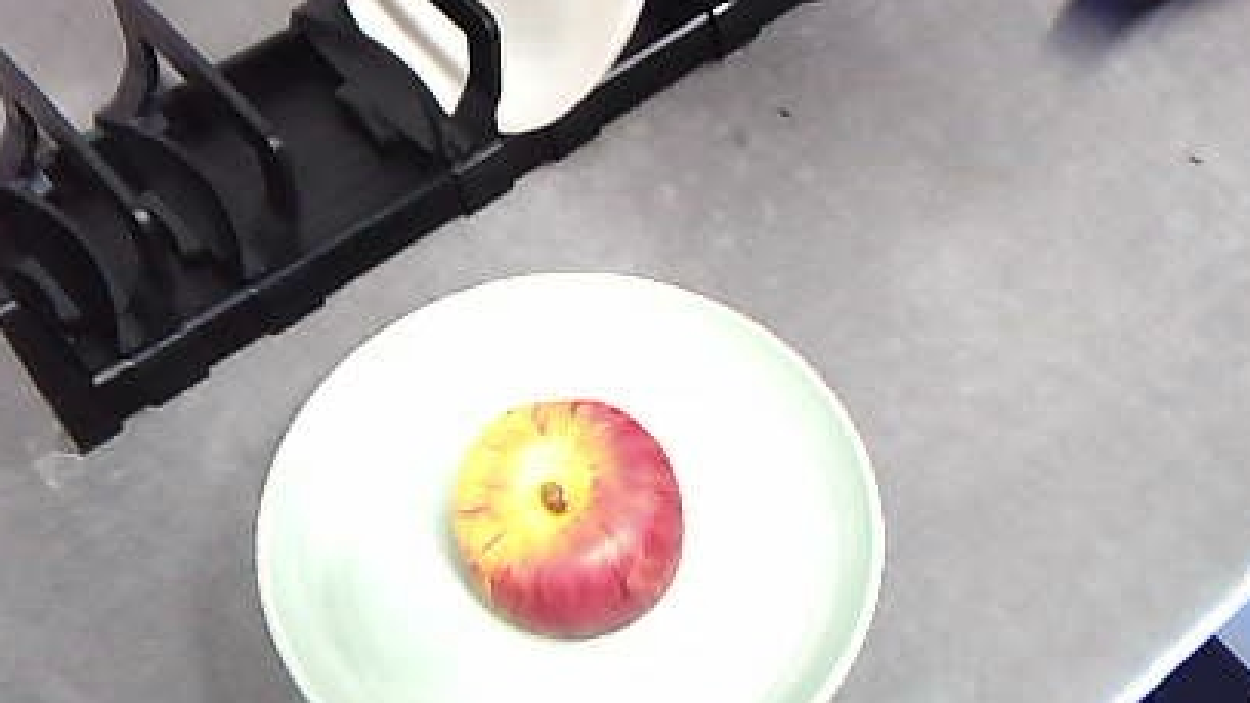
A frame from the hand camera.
Q1. width check, the apple vs 20 cm: is it wider
a) Yes
b) No
A1. b) No

